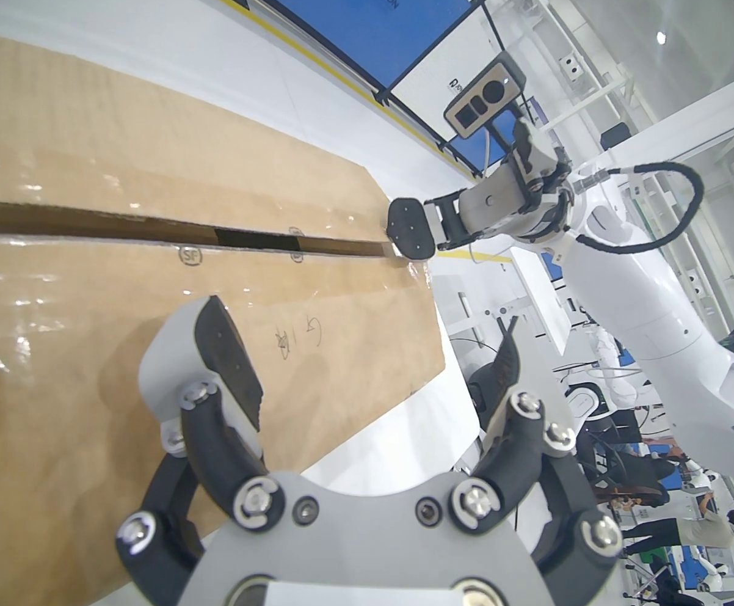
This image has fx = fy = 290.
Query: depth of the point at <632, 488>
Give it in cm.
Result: Somewhere near 198.5 cm.
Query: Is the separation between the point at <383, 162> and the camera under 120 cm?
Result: no
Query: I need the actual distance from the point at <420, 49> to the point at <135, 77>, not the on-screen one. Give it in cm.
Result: Somewhere around 304.6 cm.
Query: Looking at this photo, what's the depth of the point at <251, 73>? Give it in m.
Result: The depth is 1.504 m.
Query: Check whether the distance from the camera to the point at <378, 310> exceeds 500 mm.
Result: no
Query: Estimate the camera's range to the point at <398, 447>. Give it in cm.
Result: 44.4 cm, roughly.
